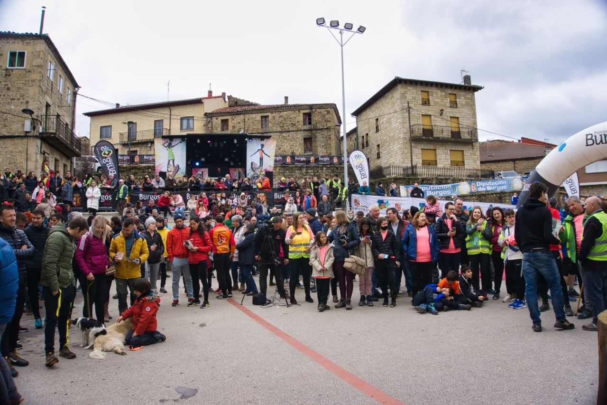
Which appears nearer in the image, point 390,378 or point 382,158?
point 390,378

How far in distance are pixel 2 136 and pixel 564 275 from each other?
100ft

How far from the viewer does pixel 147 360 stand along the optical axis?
4.82 meters

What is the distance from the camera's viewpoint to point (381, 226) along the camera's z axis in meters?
7.76

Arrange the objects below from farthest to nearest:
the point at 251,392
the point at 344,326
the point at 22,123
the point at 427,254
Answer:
1. the point at 22,123
2. the point at 427,254
3. the point at 344,326
4. the point at 251,392

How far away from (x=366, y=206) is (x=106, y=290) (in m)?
14.1

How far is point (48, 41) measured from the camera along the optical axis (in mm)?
26234

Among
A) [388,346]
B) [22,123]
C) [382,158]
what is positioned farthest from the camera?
[382,158]

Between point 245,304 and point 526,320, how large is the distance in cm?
511

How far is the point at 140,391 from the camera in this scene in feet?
12.7

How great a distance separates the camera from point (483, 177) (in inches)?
1432

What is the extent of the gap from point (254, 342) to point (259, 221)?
8.35 meters

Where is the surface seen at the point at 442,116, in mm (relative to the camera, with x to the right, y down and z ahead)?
(13400, -8292, 37438)

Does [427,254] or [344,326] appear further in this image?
[427,254]

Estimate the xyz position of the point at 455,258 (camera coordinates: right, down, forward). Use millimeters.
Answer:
(3036, 1121, 7766)

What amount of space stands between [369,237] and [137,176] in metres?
30.2

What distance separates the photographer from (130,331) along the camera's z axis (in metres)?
5.57

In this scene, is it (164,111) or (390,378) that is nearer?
(390,378)

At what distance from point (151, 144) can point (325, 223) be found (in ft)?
127

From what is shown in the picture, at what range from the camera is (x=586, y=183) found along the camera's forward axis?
37.4 meters

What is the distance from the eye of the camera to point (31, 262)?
623 cm

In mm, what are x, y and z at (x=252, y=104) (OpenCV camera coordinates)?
(-6606, -12777, 50688)

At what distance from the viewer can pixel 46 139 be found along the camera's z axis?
26.2 m
